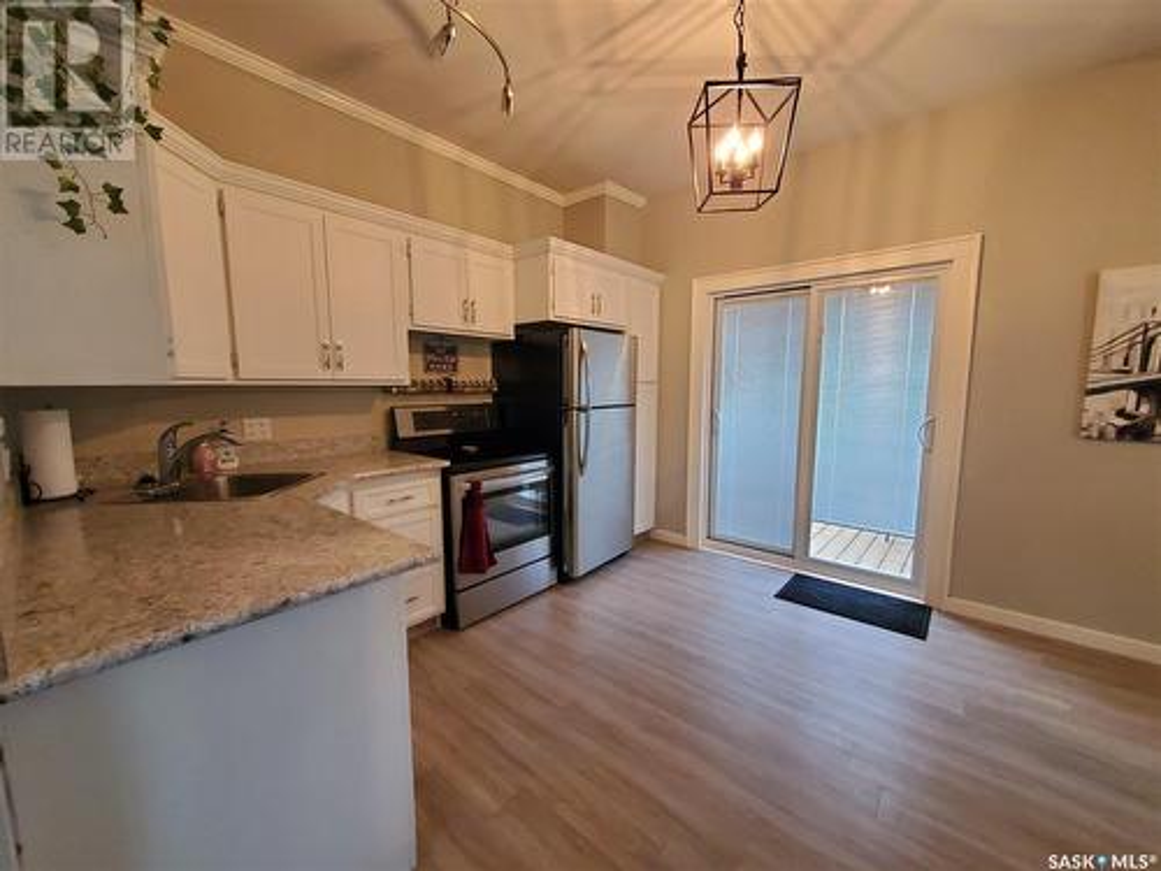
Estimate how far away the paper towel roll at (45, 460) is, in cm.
164.2
